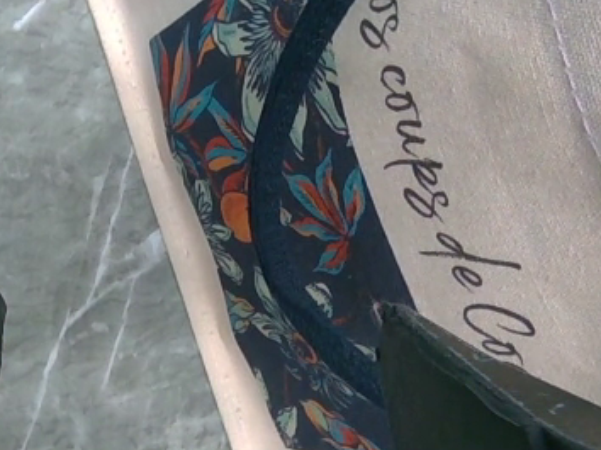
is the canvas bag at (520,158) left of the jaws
No.
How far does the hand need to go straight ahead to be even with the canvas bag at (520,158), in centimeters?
5
